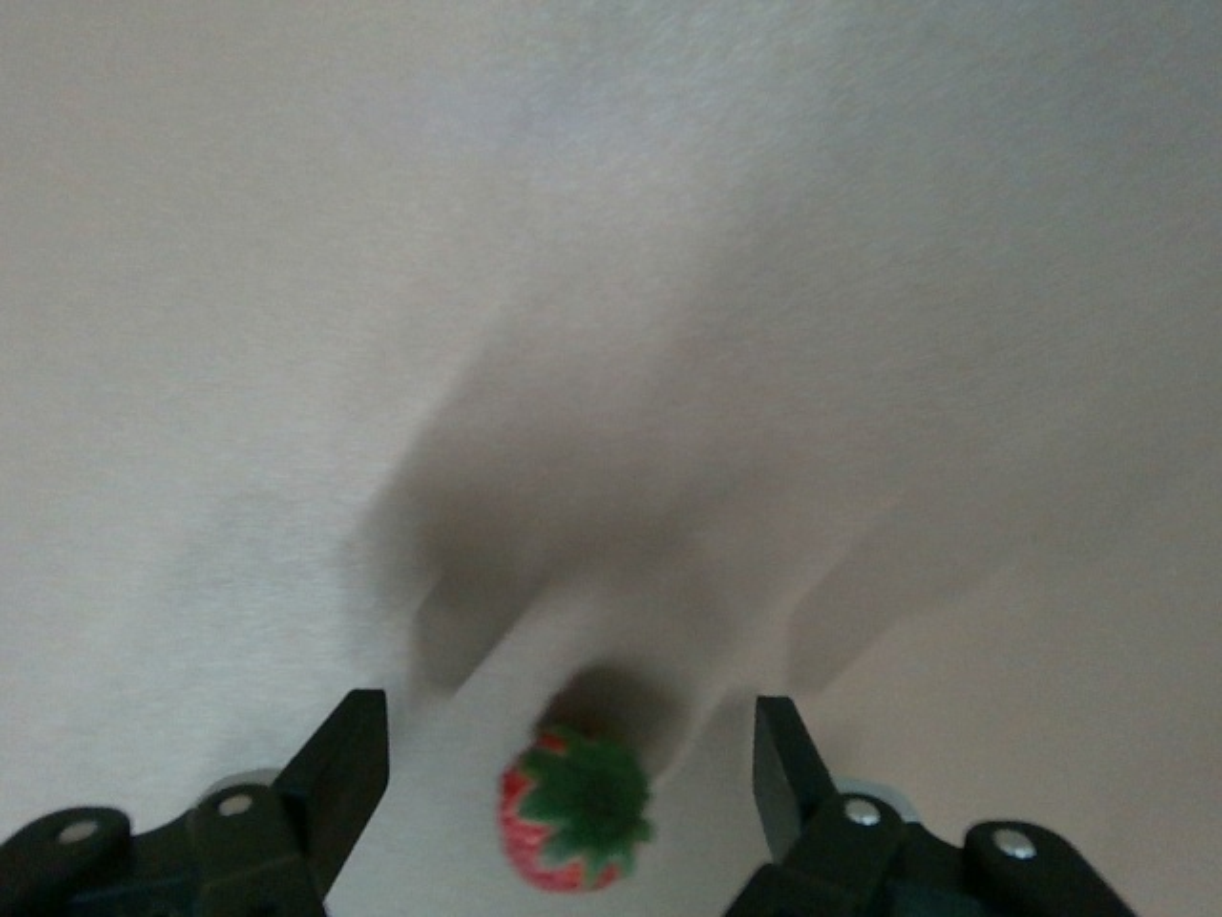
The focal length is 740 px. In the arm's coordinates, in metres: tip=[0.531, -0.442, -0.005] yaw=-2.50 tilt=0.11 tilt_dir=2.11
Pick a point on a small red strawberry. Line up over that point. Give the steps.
Small red strawberry: pixel (575, 791)
Where the gripper would land: (570, 746)
Gap right in the picture ~ 0.001 m
Gap up in the picture ~ 0.000 m
Picture right, in the arm's axes = (cos(yaw), sin(yaw)) = (cos(-2.50), sin(-2.50)) = (-0.801, -0.598)
Picture up, in the arm's axes = (-sin(yaw), cos(yaw)) = (0.598, -0.801)
Move = gap right * picture right + gap up * picture up = 0.001 * (-0.801, -0.598) + 0.000 * (0.598, -0.801) = (-0.001, -0.001) m
Goal = tip + move = (0.531, -0.442) + (-0.001, -0.001) = (0.530, -0.443) m
Length of the move = sqrt((-0.001)**2 + (-0.001)**2) = 0.001 m
Lined up to begin with (within 0.02 m)? 0.001 < 0.02, so yes
